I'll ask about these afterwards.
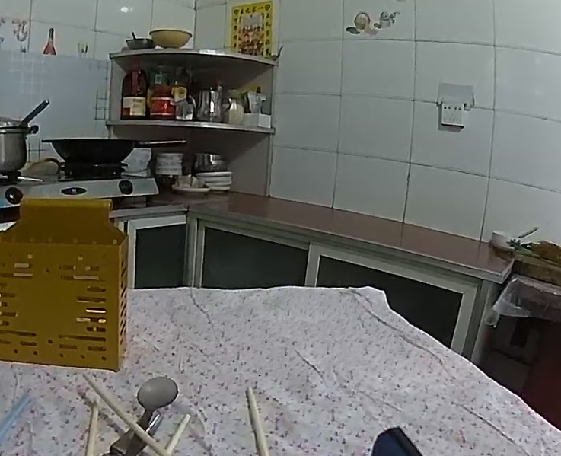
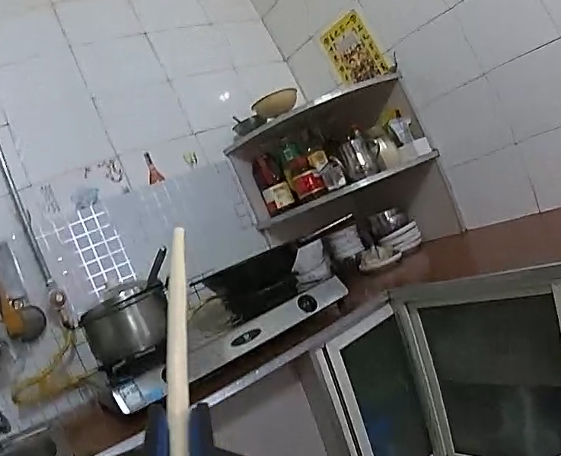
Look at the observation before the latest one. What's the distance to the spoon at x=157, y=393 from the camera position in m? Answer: Around 0.37m.
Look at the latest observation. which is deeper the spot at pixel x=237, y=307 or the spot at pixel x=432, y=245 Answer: The spot at pixel x=432, y=245.
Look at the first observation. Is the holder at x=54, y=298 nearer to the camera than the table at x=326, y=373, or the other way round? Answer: The holder.
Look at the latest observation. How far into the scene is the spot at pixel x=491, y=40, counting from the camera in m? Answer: Around 1.37m.
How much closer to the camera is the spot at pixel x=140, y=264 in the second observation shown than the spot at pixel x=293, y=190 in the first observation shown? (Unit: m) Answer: 0.58m.
